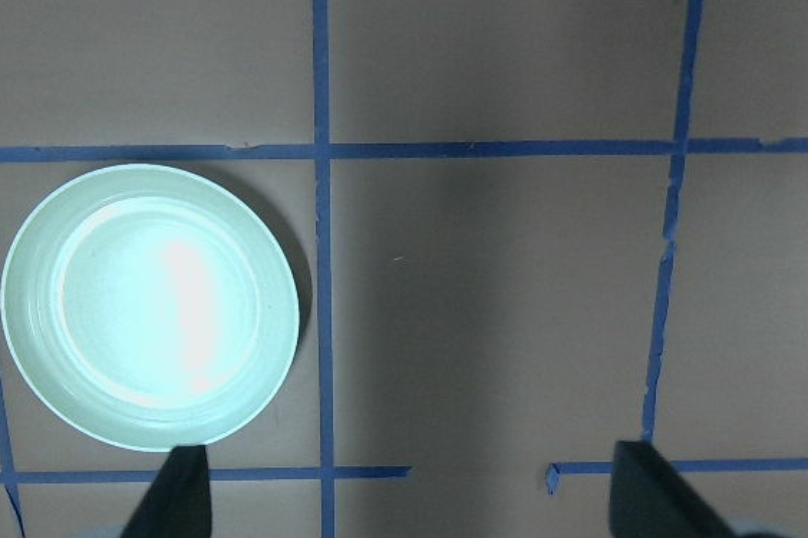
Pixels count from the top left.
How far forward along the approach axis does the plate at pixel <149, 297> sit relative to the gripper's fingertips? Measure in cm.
About 30.6 cm, forward only.
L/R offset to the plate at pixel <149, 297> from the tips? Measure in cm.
Best guess: 16.4 cm to the left.
